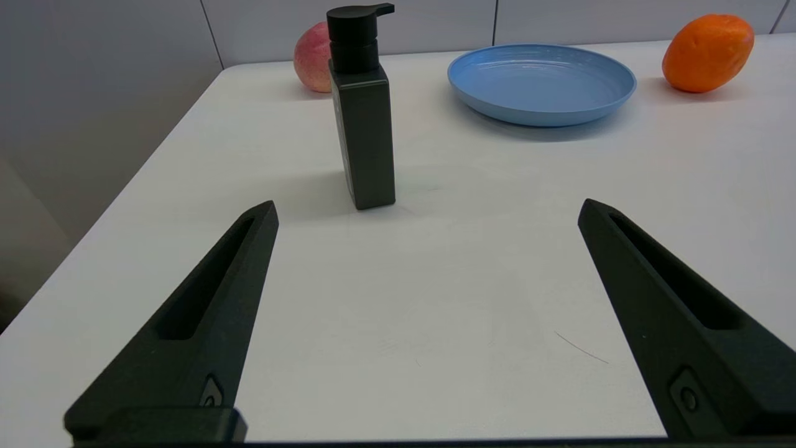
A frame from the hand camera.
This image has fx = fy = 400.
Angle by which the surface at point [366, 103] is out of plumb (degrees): 1
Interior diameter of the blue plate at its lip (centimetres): 19
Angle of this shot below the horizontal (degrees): 41
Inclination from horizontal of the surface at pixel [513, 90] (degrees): 2
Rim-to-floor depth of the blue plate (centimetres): 2
